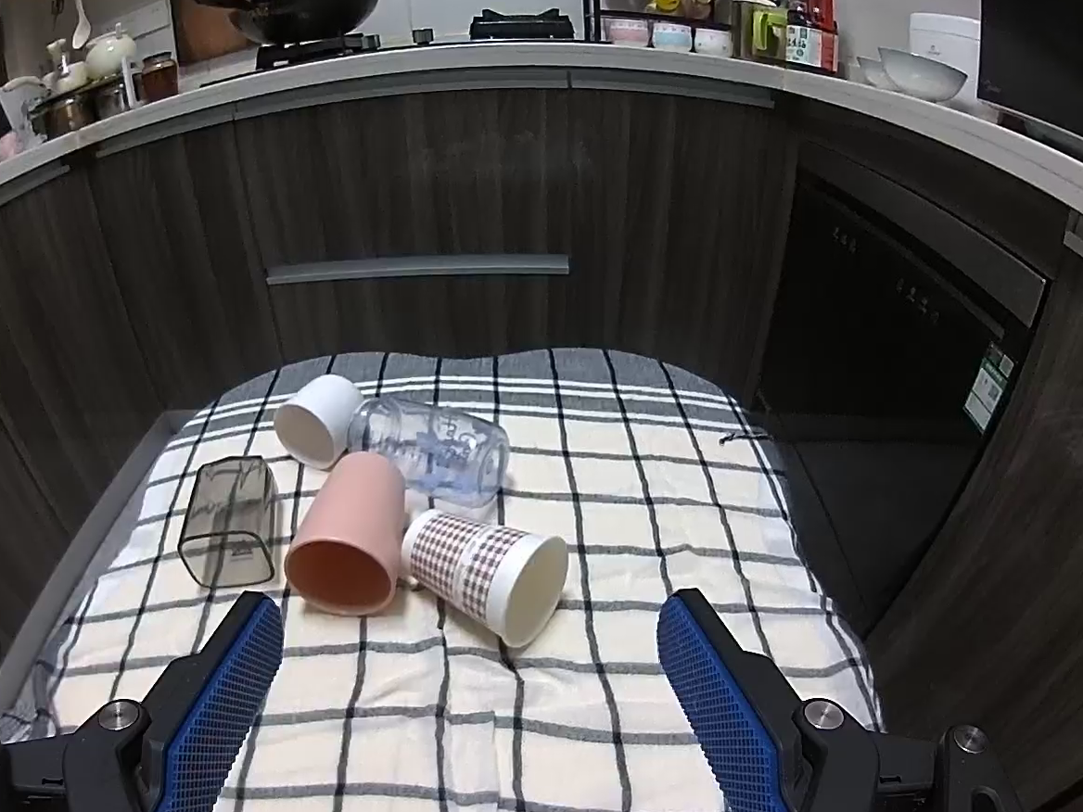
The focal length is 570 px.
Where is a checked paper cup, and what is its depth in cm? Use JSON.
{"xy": [504, 577], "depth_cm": 32.3}
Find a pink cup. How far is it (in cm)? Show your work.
Location: (334, 580)
Endpoints: (332, 611), (364, 453)
Size in the image = √((364 - 332)² + (611 - 453)²) = 161 px
Real size ≈ 11.8 cm
Distance from the camera = focal length × real size / size in the image = 570 × 11.8 / 161 = 41.8 cm
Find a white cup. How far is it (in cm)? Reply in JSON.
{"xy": [313, 422], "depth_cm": 47.0}
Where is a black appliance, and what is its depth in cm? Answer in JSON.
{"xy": [901, 325], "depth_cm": 55.1}
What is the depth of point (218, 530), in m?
0.381
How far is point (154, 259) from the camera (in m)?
1.049
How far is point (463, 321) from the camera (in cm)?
110.2
